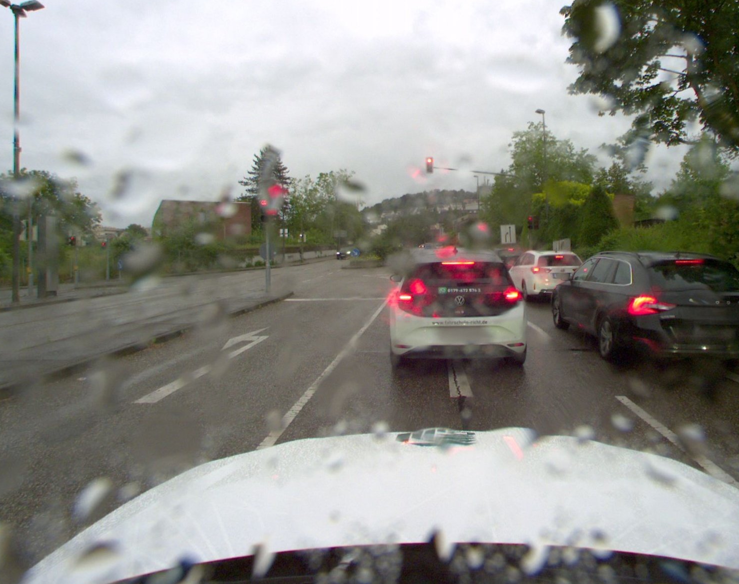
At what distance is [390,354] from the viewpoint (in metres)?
5.95

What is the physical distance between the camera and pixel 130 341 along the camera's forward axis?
332 inches

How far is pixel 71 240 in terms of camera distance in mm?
27974

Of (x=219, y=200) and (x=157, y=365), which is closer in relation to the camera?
(x=157, y=365)

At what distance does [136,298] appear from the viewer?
61.6 ft

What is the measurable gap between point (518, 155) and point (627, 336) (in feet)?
176

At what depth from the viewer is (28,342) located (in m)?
9.60

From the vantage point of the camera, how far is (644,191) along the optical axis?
70.8 metres

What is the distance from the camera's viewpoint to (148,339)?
8589 millimetres

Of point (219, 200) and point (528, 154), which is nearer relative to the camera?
point (528, 154)

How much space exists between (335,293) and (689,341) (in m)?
13.0

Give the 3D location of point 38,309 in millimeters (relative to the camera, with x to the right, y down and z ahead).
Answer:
(-10083, 419, 16551)

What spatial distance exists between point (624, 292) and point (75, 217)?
80.8 m

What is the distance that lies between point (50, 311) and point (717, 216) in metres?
17.9

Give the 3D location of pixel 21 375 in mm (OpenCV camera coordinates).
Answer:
(-4000, 918, 6347)

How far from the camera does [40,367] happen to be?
21.9 ft

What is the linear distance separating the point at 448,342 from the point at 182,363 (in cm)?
373

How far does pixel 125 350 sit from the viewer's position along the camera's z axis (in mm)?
7827

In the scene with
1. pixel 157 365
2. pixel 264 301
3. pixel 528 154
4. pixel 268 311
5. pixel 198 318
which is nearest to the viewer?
pixel 157 365

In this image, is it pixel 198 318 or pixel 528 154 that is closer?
pixel 198 318

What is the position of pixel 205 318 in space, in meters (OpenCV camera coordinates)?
(-3.39, 0.50, 10.93)

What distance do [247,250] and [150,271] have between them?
9.02 meters

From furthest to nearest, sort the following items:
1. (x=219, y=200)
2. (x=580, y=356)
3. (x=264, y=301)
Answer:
(x=219, y=200), (x=264, y=301), (x=580, y=356)
